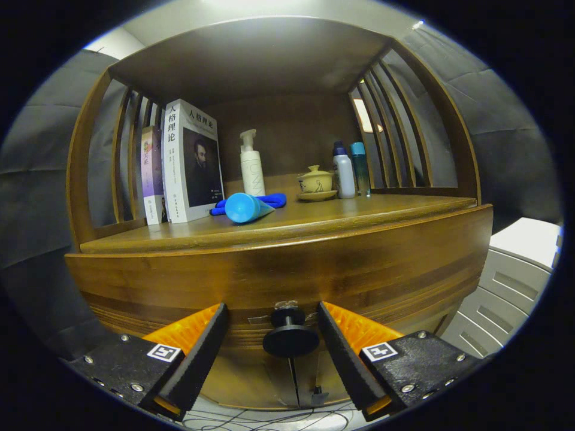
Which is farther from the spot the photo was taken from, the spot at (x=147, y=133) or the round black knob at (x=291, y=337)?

the spot at (x=147, y=133)

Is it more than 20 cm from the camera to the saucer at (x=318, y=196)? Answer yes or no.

yes

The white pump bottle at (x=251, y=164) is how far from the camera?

about 39.4 cm

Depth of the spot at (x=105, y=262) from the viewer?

about 13.0 cm

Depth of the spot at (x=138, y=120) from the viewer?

about 28.1 cm

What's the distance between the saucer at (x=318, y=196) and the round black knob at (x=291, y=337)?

about 32.2 cm

